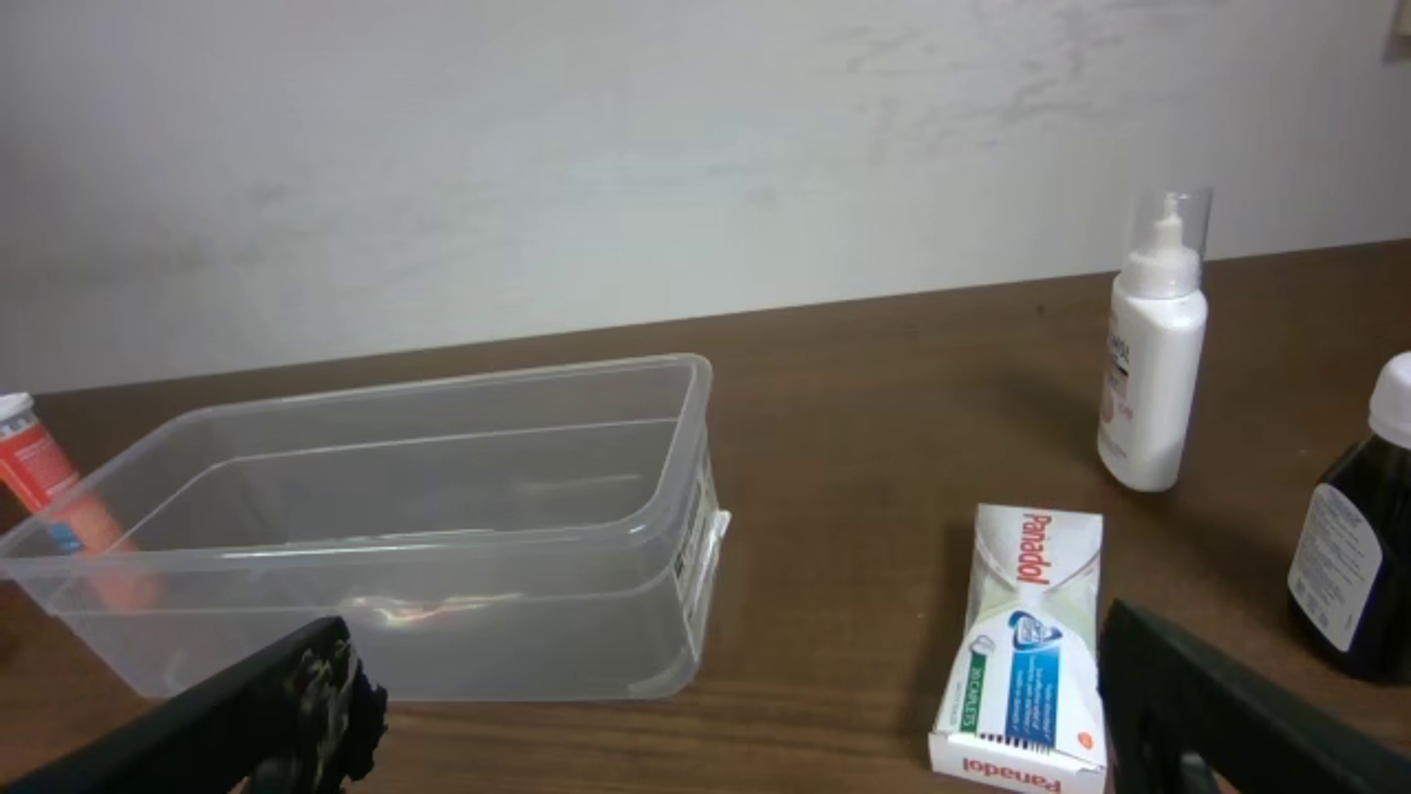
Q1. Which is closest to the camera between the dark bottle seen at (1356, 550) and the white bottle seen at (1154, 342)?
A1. the dark bottle

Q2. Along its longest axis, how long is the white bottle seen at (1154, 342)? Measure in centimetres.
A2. 13.9 cm

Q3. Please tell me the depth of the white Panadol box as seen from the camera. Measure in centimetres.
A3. 24.7 cm

